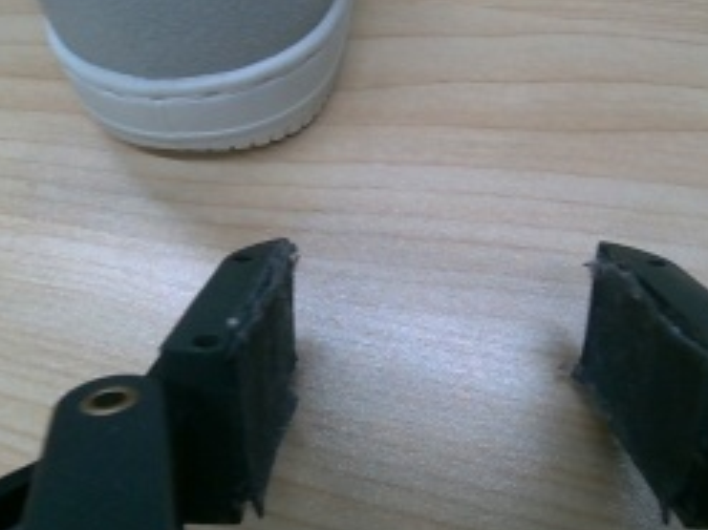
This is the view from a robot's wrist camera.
(1) distance from camera to the spot at column 482, row 133 in cm?
Solution: 13 centimeters
(2) How far does the camera sit from the spot at column 333, row 190 in cm?
Solution: 13 centimeters
(3) I need to know: is the spot at column 351, row 356 nearer the camera than the spot at column 7, row 98 is? Answer yes or no.
Solution: Yes
(4) How long would a straight line from the spot at column 7, row 98 to the spot at column 219, row 216 be in cm?
Solution: 6 centimeters
